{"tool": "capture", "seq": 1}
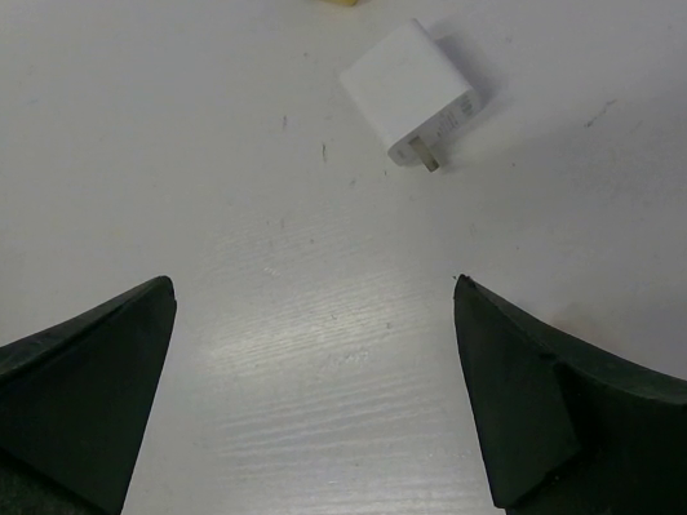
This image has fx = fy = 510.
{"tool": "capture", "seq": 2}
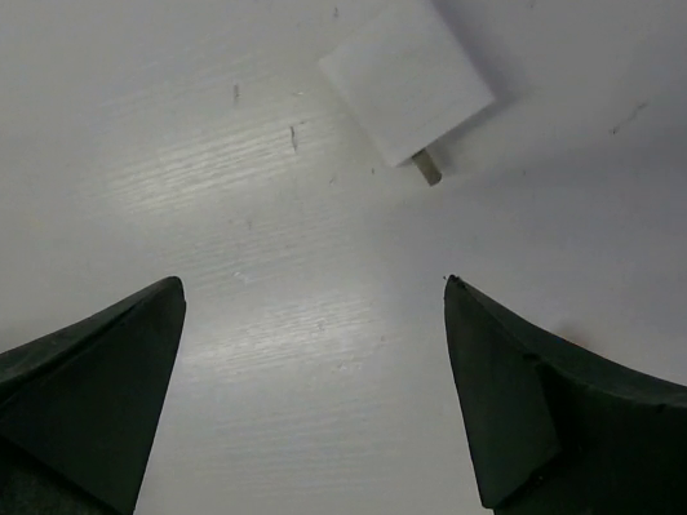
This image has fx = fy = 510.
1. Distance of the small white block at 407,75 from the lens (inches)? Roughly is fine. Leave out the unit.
8
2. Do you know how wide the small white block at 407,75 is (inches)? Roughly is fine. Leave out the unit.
2
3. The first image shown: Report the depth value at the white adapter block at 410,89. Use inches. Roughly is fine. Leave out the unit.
10
